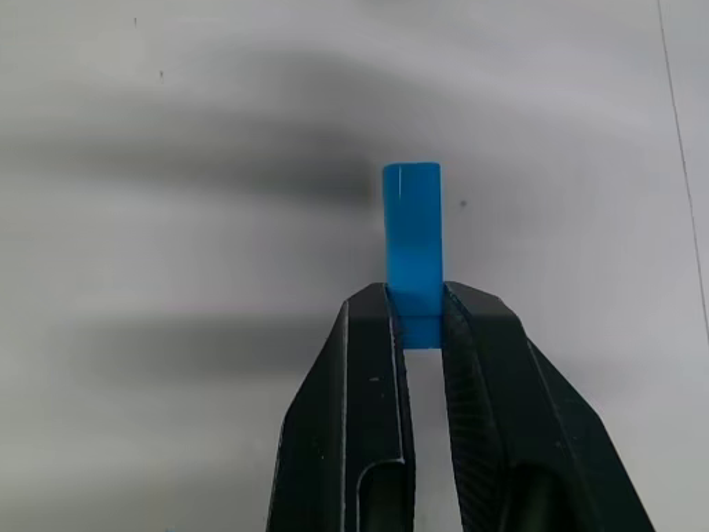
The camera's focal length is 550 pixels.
Input: I want to know how far pixel <329, 360> is from the camera.
Output: 3 inches
Input: Is it more than 9.7 inches from the camera to pixel <88, 116>?
Output: Nope
Input: Report the point-to-point distance between pixel <227, 131> and pixel <159, 474>.
Output: 3 inches
Input: Check: pixel <112, 309> nearer than 3 inches to camera?
Output: Nope
